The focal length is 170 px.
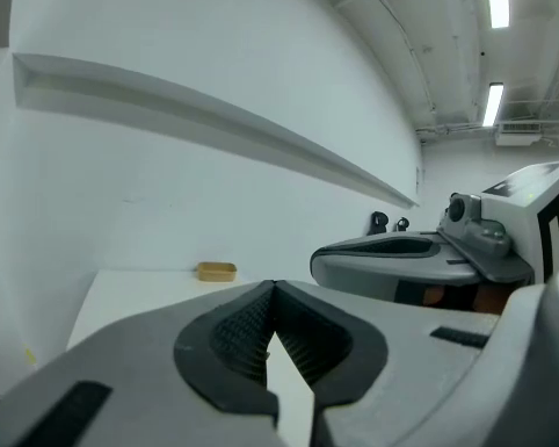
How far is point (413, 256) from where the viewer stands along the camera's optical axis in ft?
0.319

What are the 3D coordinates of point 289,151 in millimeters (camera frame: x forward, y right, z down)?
(1016, 64, -441)

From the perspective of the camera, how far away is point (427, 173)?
348.9cm

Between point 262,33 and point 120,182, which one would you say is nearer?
point 120,182

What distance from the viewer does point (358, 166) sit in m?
1.299

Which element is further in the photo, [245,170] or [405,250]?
[245,170]

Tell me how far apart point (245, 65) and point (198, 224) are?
76.4 cm

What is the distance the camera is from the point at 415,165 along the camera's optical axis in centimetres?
294.4

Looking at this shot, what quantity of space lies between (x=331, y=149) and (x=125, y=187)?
3.663ft

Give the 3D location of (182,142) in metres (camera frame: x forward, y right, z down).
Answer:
(0.640, -0.420, -0.342)

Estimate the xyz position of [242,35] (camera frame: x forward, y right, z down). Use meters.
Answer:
(0.537, -0.167, -0.883)

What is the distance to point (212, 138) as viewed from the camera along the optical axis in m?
0.720

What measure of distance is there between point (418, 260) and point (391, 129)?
8.228ft

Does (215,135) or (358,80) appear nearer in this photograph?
(215,135)

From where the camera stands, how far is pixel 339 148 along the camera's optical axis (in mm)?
1091

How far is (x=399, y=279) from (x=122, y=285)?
756 millimetres

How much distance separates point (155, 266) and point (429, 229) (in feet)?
16.330

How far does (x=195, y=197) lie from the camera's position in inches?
28.43

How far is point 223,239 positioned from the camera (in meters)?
0.839

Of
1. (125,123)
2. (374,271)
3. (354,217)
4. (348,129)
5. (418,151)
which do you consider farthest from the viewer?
(418,151)

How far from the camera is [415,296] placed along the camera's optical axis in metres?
0.078

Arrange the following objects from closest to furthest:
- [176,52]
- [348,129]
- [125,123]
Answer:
[176,52] < [125,123] < [348,129]

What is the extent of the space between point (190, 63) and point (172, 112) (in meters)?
0.224
